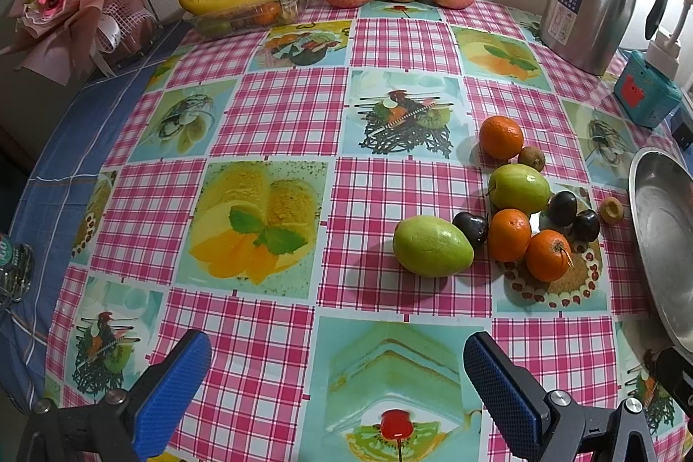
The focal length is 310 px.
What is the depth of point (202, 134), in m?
0.281
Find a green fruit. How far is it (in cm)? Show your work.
Location: (427, 243)
Edge pixels: (428, 276), (438, 217)
Apparent size = √((438 - 428)² + (276 - 217)²) = 60 px
Actual size ≈ 3.7 cm
Depth = focal length × actual size / apparent size = 310 × 3.7 / 60 = 19.1 cm
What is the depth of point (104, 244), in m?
0.248
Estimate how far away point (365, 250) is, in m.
0.217
